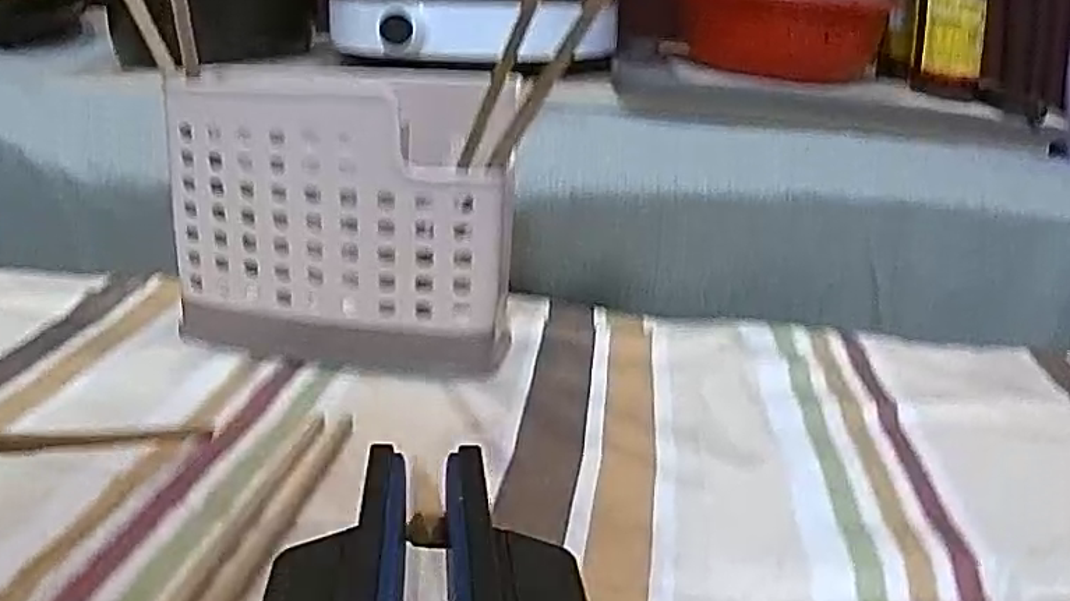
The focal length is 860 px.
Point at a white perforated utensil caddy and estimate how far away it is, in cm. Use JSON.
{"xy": [328, 221], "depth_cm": 43.1}
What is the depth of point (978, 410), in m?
0.386
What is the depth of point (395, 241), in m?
0.427
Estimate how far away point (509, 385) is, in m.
0.431
